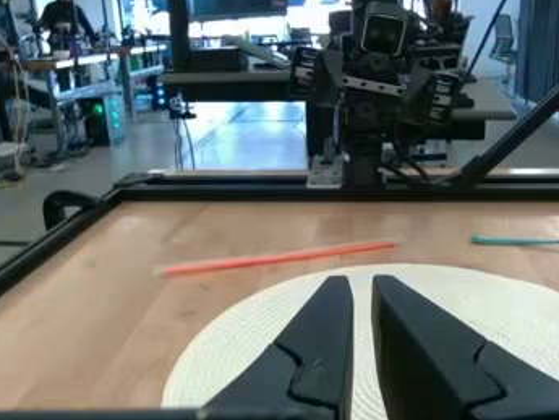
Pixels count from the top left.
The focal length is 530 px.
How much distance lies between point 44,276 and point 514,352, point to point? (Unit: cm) 47.1 cm
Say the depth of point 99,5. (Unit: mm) 5066 mm
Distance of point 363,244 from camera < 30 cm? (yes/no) No
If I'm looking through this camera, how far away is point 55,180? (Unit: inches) 165.0 in
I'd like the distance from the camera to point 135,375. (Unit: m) 0.402 m
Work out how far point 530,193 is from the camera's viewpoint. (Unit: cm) 73.9 cm
